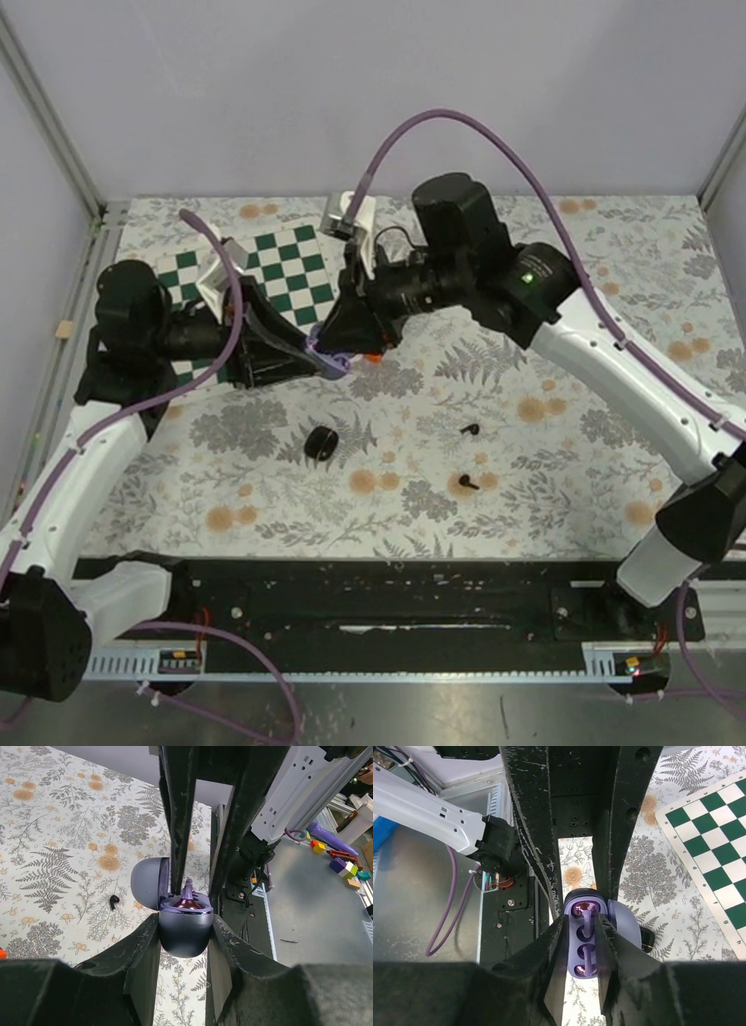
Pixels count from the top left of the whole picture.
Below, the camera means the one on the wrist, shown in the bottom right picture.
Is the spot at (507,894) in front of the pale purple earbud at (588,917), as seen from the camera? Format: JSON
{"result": false}

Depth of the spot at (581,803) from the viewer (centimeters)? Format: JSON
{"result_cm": 16.2}

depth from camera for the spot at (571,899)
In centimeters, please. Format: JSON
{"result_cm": 15.3}

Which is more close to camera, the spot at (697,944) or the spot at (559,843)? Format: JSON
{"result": "spot at (697,944)"}

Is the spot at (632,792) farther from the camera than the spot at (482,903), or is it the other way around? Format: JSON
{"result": "spot at (482,903)"}

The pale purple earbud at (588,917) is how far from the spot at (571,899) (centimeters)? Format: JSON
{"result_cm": 1.4}

